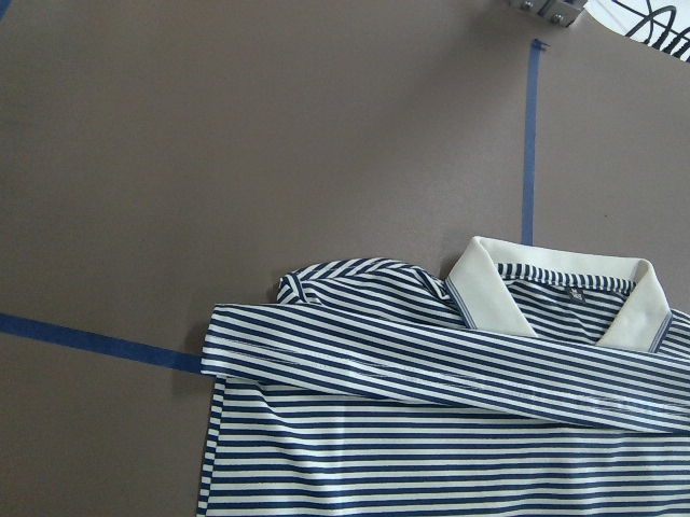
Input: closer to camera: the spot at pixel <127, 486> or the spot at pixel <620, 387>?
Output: I'd say the spot at pixel <127, 486>.
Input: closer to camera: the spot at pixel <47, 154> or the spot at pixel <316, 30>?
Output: I'd say the spot at pixel <47, 154>.
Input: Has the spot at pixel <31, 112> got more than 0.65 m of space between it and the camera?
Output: no
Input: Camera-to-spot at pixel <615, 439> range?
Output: The spot at pixel <615, 439> sits about 0.342 m away.
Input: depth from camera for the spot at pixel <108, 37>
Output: 0.342 m from the camera.
